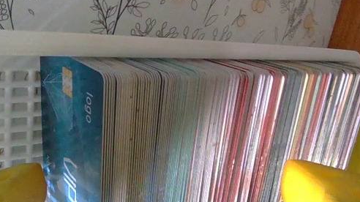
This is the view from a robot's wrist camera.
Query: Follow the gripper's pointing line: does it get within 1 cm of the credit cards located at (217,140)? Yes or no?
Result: no
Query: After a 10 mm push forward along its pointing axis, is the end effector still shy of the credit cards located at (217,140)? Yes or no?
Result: yes
